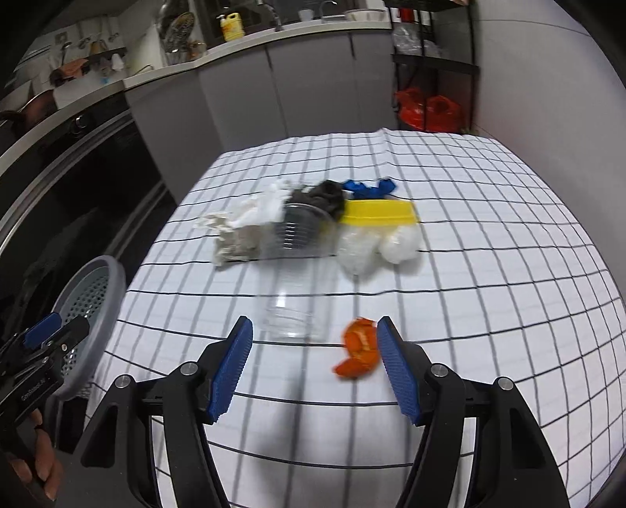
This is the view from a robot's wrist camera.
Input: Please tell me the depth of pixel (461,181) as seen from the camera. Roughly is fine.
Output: About 296 mm.
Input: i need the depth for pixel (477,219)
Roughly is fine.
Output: Around 240 mm.
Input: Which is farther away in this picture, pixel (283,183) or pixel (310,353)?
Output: Pixel (283,183) sits farther back.
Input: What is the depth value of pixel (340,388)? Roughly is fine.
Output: The depth is 157 mm.
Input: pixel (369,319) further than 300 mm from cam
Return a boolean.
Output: false
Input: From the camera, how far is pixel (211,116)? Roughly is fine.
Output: Around 938 mm.
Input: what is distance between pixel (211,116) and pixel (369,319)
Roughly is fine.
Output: I'd say 1218 mm.
